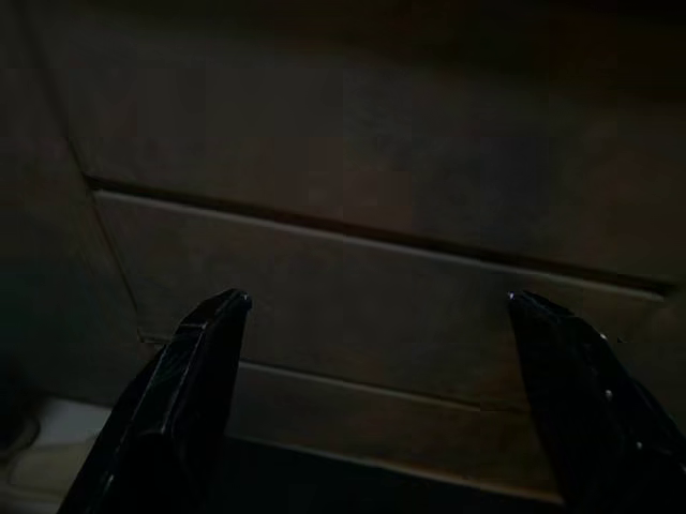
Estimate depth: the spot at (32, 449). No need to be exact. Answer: 28 in
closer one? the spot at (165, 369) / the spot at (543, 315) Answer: The spot at (165, 369)
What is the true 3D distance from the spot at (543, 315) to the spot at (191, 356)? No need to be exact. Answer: 3 in
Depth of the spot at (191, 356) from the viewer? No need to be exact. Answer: 3 in
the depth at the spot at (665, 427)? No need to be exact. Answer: 3 in
